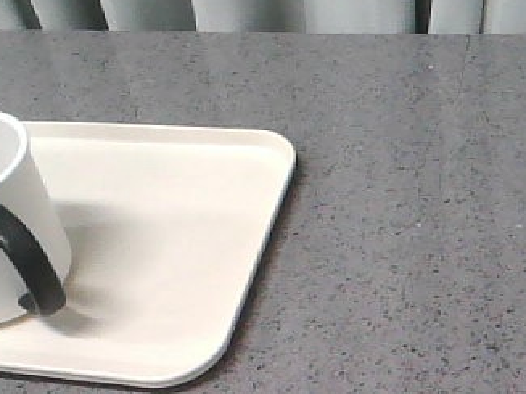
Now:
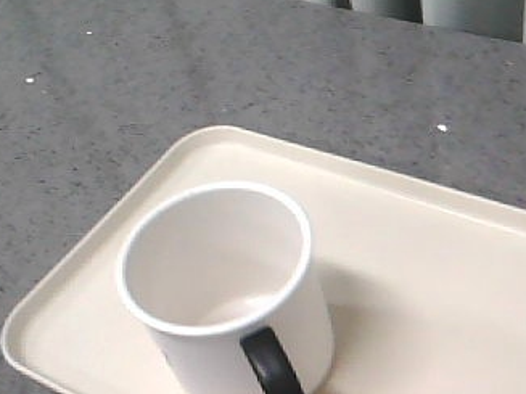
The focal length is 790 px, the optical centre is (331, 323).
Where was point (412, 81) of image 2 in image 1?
[107, 68]
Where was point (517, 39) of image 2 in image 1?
[192, 29]
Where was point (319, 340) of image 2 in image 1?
[53, 230]
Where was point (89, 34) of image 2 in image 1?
out of view
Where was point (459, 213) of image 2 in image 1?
[165, 145]
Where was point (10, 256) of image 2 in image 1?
out of view
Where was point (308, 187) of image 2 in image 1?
hidden
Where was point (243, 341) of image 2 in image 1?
out of view
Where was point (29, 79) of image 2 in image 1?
out of view
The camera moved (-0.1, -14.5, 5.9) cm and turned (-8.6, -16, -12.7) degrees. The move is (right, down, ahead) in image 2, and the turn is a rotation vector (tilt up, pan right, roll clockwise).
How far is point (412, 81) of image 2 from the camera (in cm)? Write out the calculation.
Same point in image 1: (107, 68)
Lens distortion: small
With the camera's turn undone = (107, 68) rotated by (8.6, 16, 12.7) degrees = (401, -81)
Shift in y = -81 - 81 = -162 px
Pixels from centre = -81 - 323 = -404 px
Depth = (focal length * move down - pixels from centre * move ahead) / shift = (790 * (-14.5) - (-404) * 5.9) / (-162) = (-11455 - (-2383.6)) / (-162) = -9071.4 / (-162) = 56.0 cm
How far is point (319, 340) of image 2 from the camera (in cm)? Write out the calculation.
Same point in image 1: (53, 230)
Lens distortion: small
With the camera's turn undone = (53, 230) rotated by (8.6, 16, 12.7) degrees = (317, 81)
Shift in y = 81 - 340 = -259 px
Pixels from centre = 81 - 323 = -242 px
Depth = (focal length * move down - pixels from centre * move ahead) / shift = (790 * (-14.5) - (-242) * 5.9) / (-259) = (-11455 - (-1427.8)) / (-259) = -10027.2 / (-259) = 38.7 cm
